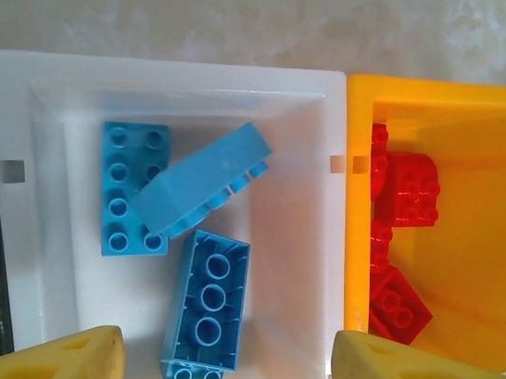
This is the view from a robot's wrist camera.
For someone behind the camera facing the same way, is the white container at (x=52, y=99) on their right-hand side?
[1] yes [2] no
2
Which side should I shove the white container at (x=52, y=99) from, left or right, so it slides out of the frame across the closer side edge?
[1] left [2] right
2
